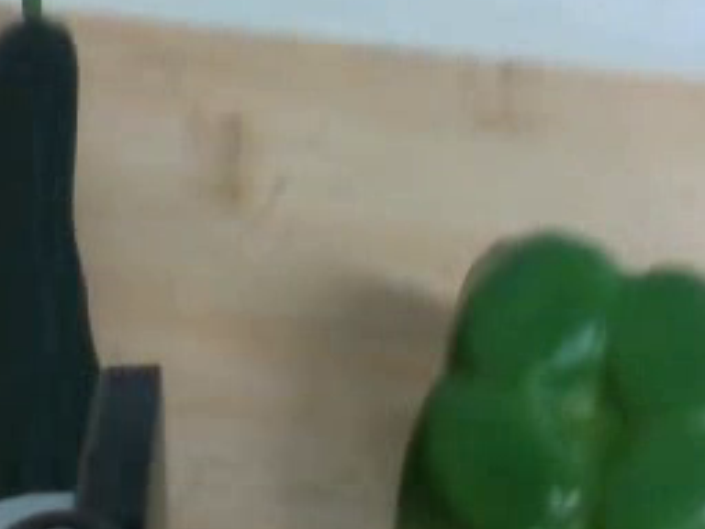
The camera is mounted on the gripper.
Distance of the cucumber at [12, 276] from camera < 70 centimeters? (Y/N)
Y

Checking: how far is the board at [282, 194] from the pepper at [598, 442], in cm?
11.5 centimeters

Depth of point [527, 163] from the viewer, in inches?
15.1 inches

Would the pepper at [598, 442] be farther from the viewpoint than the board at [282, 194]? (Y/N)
N

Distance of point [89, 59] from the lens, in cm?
37.3 centimeters

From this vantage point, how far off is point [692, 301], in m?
0.286 meters

